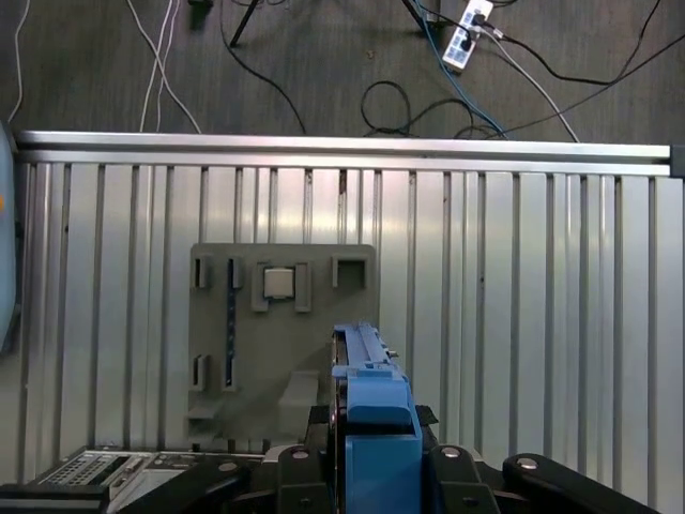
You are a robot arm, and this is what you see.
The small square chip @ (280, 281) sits 46.6 cm from the camera.
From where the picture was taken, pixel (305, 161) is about 48.8 cm away.
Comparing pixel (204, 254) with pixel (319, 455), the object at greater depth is pixel (204, 254).
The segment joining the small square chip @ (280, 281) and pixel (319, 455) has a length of 36.0 cm.
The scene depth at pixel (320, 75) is 134.3 cm.
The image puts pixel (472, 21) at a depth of 131.2 cm.
